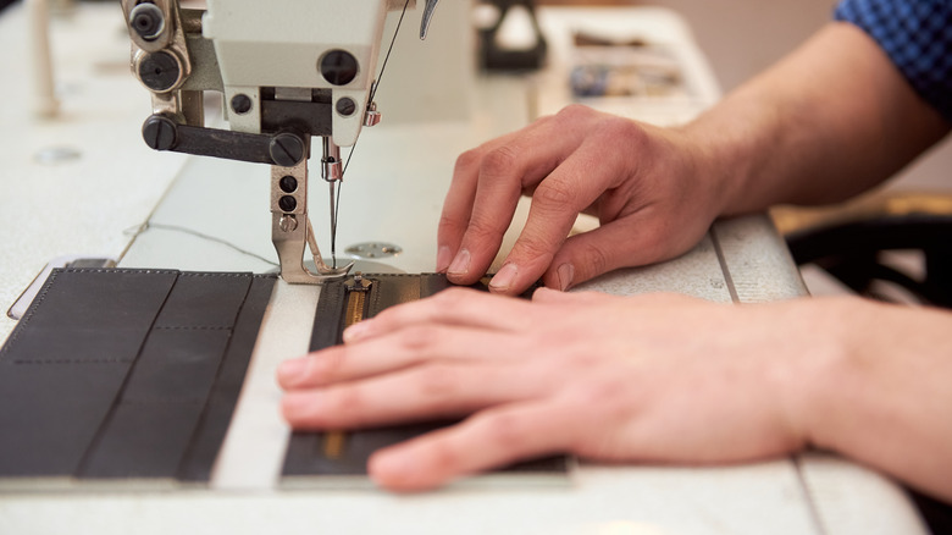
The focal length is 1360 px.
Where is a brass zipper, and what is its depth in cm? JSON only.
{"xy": [350, 318], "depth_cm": 52.4}
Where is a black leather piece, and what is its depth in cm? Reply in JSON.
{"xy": [380, 437], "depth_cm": 44.9}
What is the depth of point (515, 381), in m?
0.451
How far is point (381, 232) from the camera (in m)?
0.610
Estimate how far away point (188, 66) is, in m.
0.511
